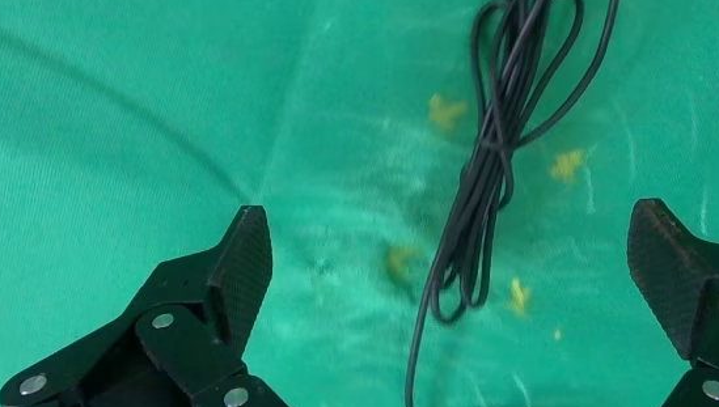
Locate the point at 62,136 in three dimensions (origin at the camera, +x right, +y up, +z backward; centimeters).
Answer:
(-10.2, 2.3, -20.6)

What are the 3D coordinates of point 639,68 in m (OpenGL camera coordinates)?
(0.116, 0.056, -0.225)

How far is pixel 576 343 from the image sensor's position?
25.0 centimetres

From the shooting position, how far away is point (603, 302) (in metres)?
0.247

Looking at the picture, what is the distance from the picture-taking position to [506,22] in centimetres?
20.3

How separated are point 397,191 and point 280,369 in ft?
0.282

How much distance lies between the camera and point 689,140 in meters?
0.235

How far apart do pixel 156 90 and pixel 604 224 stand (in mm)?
186

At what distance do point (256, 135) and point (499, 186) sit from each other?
9.3 centimetres

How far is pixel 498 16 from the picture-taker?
8.34 inches

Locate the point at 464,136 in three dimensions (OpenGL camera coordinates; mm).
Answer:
(41, 26, -222)

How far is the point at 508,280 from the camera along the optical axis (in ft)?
0.785

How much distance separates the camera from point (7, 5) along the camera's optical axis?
195 millimetres

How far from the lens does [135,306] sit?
11.0 cm

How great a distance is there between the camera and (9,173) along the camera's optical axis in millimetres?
207

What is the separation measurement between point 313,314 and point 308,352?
0.017 meters

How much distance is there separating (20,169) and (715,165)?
276mm

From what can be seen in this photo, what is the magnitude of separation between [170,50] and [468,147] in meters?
0.114
